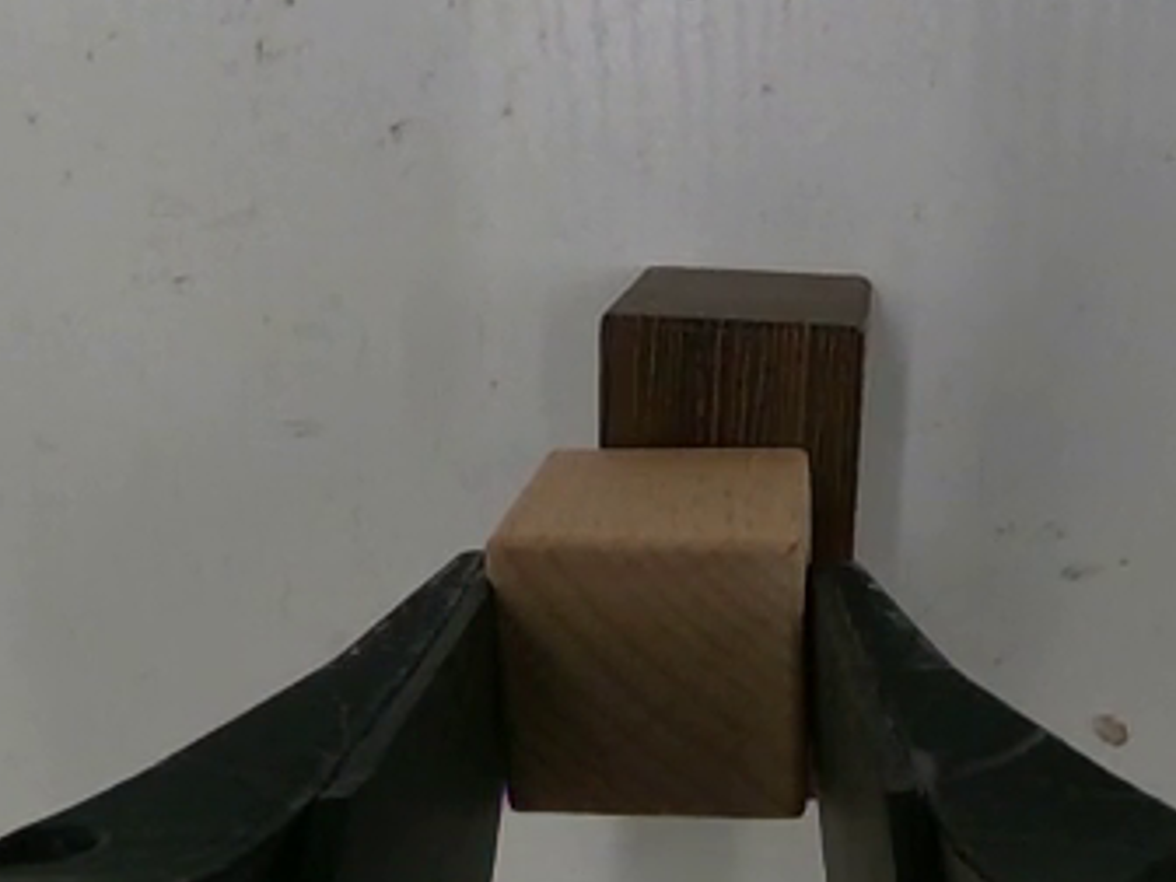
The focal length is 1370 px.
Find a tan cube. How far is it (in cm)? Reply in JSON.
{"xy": [649, 572], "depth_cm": 12.8}
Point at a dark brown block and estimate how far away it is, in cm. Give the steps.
Pixel: (712, 355)
Endpoints: (601, 403), (859, 421)
Size in pixels = √((859 − 601)² + (421 − 403)²) = 259 px
Physical size ≈ 2.9 cm
Depth = focal length × physical size / size in pixels = 1370 × 2.9 / 259 = 15.3 cm
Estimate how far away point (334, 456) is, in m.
0.193
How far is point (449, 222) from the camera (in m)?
0.180
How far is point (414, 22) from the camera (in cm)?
17.3
